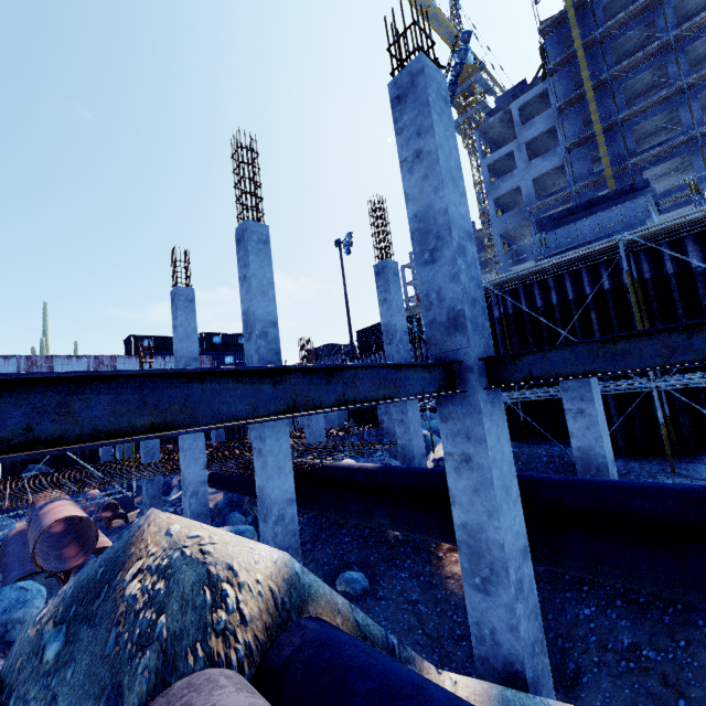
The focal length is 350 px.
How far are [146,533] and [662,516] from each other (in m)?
6.37

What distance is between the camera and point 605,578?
4957 mm

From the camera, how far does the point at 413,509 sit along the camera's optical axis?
743cm

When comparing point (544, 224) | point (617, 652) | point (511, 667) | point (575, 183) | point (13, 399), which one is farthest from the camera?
point (575, 183)

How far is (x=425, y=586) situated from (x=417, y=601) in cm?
46

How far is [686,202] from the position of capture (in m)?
27.1

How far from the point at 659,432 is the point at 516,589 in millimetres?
9338

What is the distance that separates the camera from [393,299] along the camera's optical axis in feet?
38.0

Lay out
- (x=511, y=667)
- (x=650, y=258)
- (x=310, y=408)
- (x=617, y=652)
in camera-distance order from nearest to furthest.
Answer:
1. (x=310, y=408)
2. (x=511, y=667)
3. (x=617, y=652)
4. (x=650, y=258)

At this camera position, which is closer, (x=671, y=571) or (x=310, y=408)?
(x=310, y=408)

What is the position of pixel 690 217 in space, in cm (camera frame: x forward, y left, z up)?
(850, -811, 325)

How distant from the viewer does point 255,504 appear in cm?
1322

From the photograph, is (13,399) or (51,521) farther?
(51,521)

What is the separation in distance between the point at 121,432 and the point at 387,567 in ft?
28.0

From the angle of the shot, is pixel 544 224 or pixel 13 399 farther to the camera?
pixel 544 224

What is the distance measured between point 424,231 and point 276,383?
10.3 ft

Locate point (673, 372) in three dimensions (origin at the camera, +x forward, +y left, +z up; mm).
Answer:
(9859, -8950, -539)

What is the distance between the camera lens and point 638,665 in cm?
471

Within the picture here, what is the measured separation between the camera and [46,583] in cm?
935

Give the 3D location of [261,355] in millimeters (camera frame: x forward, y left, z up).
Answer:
(7906, 2038, -62)

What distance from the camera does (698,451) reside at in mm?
9633

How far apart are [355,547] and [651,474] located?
770 cm

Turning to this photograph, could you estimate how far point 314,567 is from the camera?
9148 millimetres
